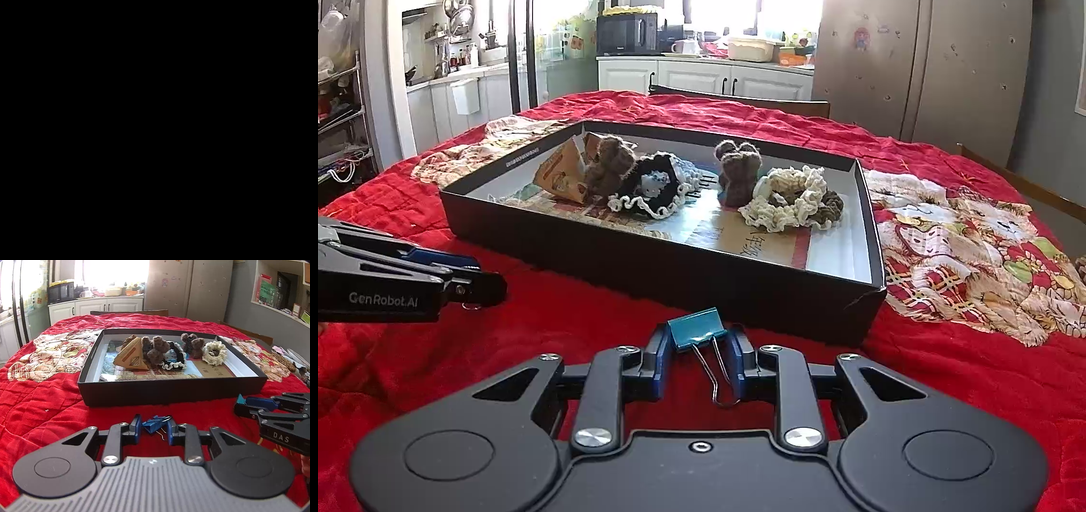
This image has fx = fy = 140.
A string stretched from the black tray located at 174,393 to the blue binder clip located at 153,425 would measure 6.3 centimeters.
As far as I can tell, the point at 179,282 is 118.5 centimeters from the camera.
The distance separating the point at 63,381 and the point at 277,380 is roughly 50.6 centimeters.
In the depth comparison of the blue binder clip located at 153,425 and the black tray located at 174,393, the closer one is the blue binder clip.
The distance from the camera to the point at 277,380 is 29.1 centimeters.
The z-distance from the camera to the point at 198,263 is 103.9 centimeters.
Looking through the camera, the point at 271,401 is about 15.8 centimeters away.
Going straight from the point at 198,263 to the point at 97,410 covers 161.7 centimeters.
